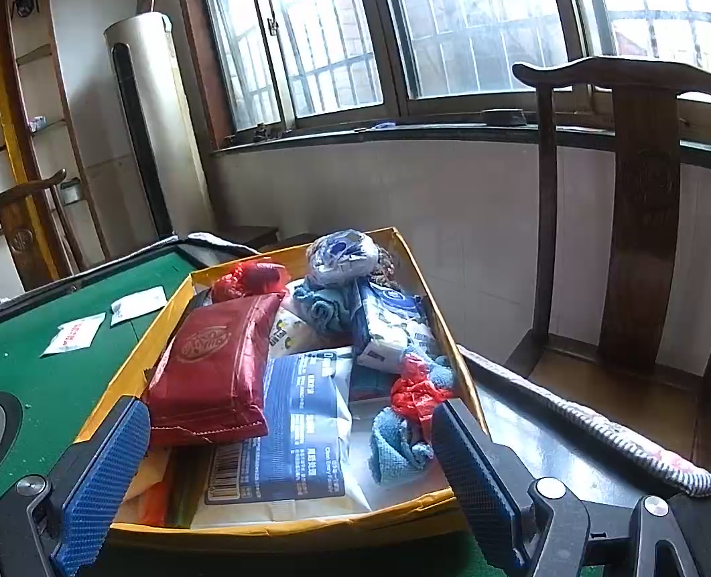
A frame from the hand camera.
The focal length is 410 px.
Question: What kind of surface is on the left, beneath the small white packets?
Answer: A green felt tabletop

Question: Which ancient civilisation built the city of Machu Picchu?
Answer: The Inca

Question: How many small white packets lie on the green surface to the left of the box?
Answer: Two

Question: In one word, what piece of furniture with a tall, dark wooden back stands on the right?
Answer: Chair

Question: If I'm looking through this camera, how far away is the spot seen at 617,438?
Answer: Its depth is about 0.198 m.

